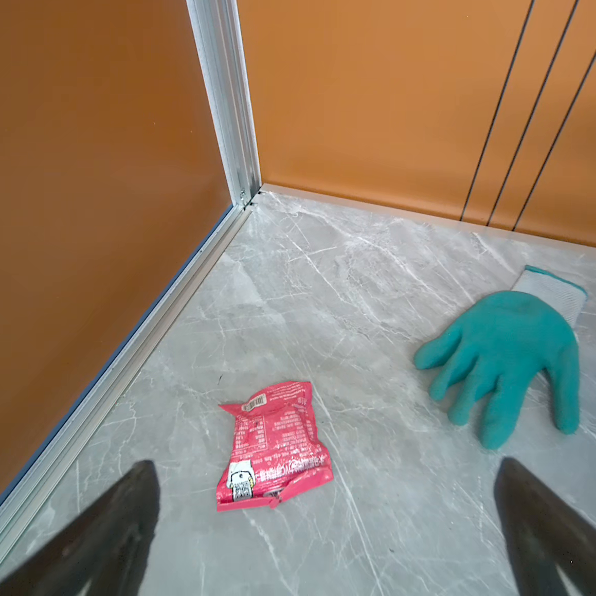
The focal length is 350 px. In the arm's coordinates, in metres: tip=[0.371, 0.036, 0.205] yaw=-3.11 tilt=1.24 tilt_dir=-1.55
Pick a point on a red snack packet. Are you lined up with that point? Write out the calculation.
Red snack packet: at (280, 457)
Spot straight below the gripper: (320, 580)
Gap right in the picture ≈ -0.032 m
Gap up in the picture ≈ 0.069 m
Picture right, in the arm's axes = (cos(yaw), sin(yaw)) = (cos(-3.11), sin(-3.11)) = (-1.000, -0.032)
Picture up, in the arm's axes = (-sin(yaw), cos(yaw)) = (0.032, -1.000)
Move = gap right · picture right + gap up · picture up = -0.032 · (-1.000, -0.032) + 0.069 · (0.032, -1.000) = (0.034, -0.068) m
Target = tip + move = (0.371, 0.036) + (0.034, -0.068) = (0.405, -0.032) m
Length of the move = √(0.034² + (-0.068)²) = 0.076 m
Lined up (within 0.02 m)? 0.076 ≥ 0.02, so no
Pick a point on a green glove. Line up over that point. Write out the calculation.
Green glove: at (510, 337)
Spot straight below the gripper: (320, 580)
Gap right in the picture ≈ 0.180 m
Gap up in the picture ≈ 0.164 m
Picture right, in the arm's axes = (cos(yaw), sin(yaw)) = (cos(-3.11), sin(-3.11)) = (-1.000, -0.032)
Picture up, in the arm's axes = (-sin(yaw), cos(yaw)) = (0.032, -1.000)
Move = gap right · picture right + gap up · picture up = 0.180 · (-1.000, -0.032) + 0.164 · (0.032, -1.000) = (-0.175, -0.170) m
Target = tip + move = (0.371, 0.036) + (-0.175, -0.170) = (0.196, -0.134) m
Length of the move = √((-0.175)² + (-0.170)²) = 0.244 m
Lined up to begin with (within 0.02 m)? 0.244 ≥ 0.02, so no
